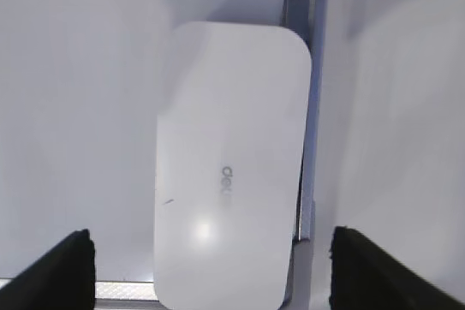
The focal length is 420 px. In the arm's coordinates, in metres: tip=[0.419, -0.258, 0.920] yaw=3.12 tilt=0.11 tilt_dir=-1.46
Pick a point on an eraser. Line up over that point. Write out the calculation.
Eraser: pixel (226, 162)
Spot straight below the gripper: (210, 184)
Gap right in the image ≈ 0.007 m
Gap up in the image ≈ 0.009 m
Image right, in the arm's axes = (cos(yaw), sin(yaw)) = (cos(3.12), sin(3.12)) = (-1.000, 0.022)
Image up, in the arm's axes = (-sin(yaw), cos(yaw)) = (-0.022, -1.000)
Move = gap right × image right + gap up × image up = 0.007 × (-1.000, 0.022) + 0.009 × (-0.022, -1.000) = (-0.007, -0.009) m
New position = tip + move = (0.419, -0.258) + (-0.007, -0.009) = (0.412, -0.267) m
Distance to move = √((-0.007)² + (-0.009)²) = 0.011 m
Lined up before moving (within 0.02 m)? 0.011 < 0.02, so yes
